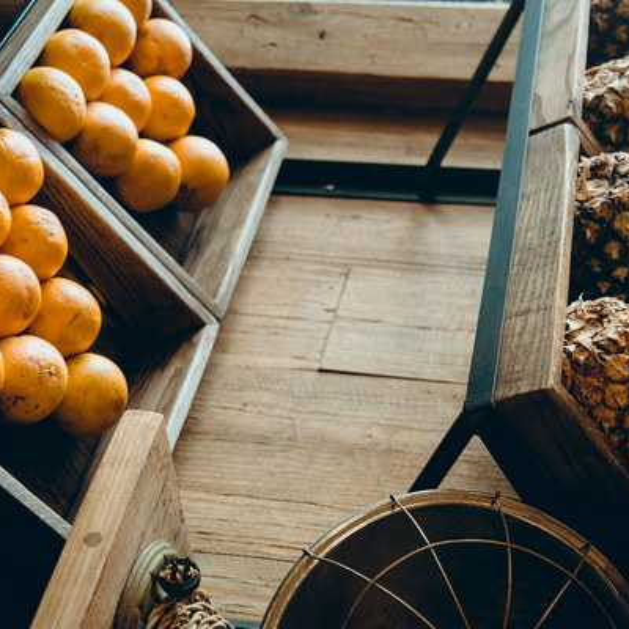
(1) How broad is the orange seen at x=30, y=379? Use millimeters. Roughly is fine.
Solution: 69
(2) I'd like the distance from the camera to the orange seen at x=30, y=379. Use millimeters. Roughly is fine.
Solution: 1043
